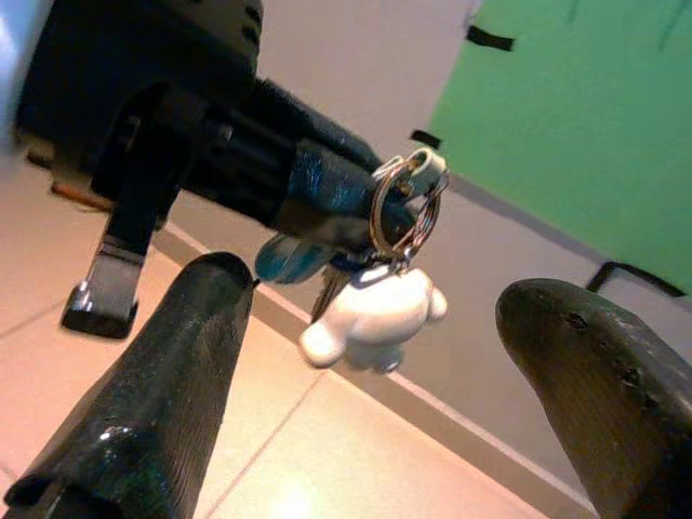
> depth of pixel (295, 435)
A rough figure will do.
861 mm.
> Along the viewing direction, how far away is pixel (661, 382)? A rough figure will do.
61 mm.
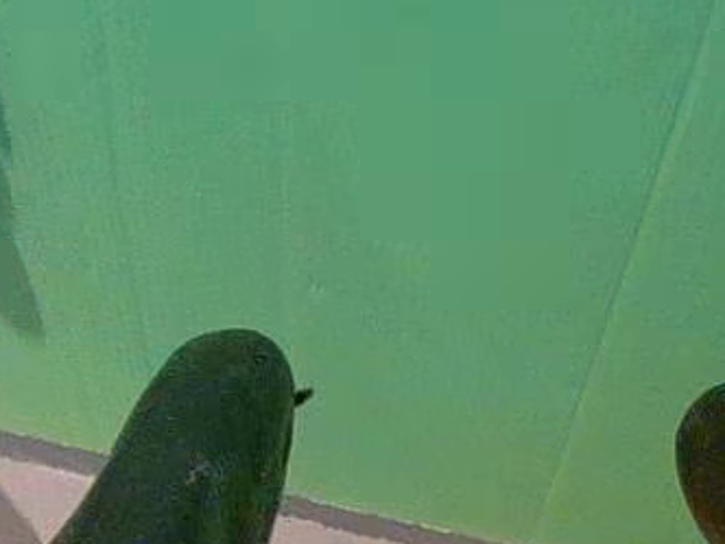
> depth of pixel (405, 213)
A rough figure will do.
193 mm.
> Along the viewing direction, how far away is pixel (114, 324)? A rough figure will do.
239 mm.
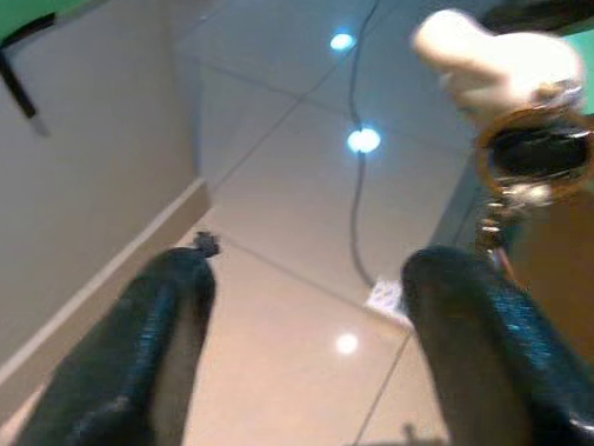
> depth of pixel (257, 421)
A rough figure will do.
811 mm.
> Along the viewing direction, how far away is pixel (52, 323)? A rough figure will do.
799 mm.
